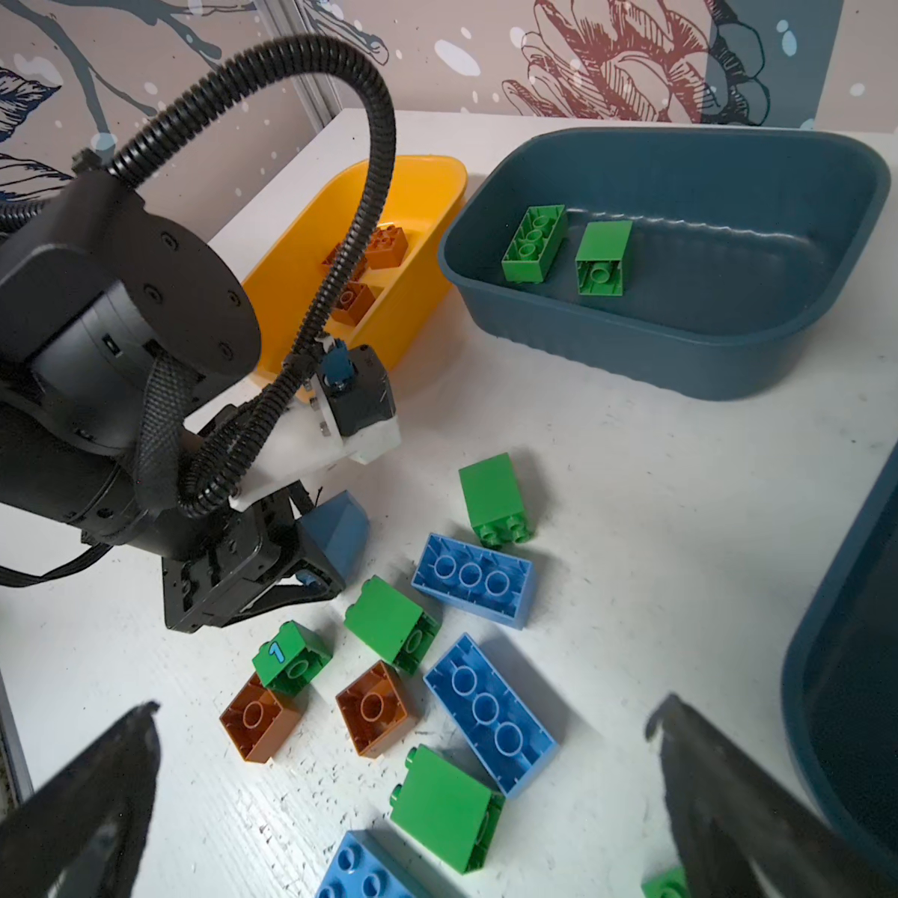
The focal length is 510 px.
Gripper should approach the green lego at (445,806). Up or down in the image?
A: up
B: down
B
In the photo, does the green brick at (385,619) sit to the right or to the left of the fingertips?
A: left
B: right
A
The green lego at (445,806) won't move. To reach it, does the green brick at (385,619) go up or down in the image?
A: up
B: down
B
If the gripper stays put, does the green lego at (445,806) need to shift left to align with it?
A: Yes
B: No
A
